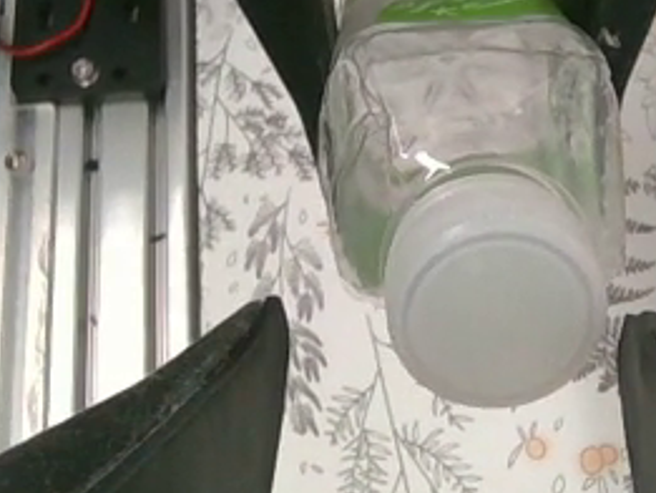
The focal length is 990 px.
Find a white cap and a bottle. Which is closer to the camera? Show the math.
White cap: pixel (493, 270), depth ~ 13.7 cm
Bottle: pixel (471, 169), depth ~ 15.7 cm
Depths: 13.7 < 15.7
Closer to the camera: white cap
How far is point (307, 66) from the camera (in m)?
0.201
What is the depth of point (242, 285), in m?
0.438
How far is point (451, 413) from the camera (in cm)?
42.2
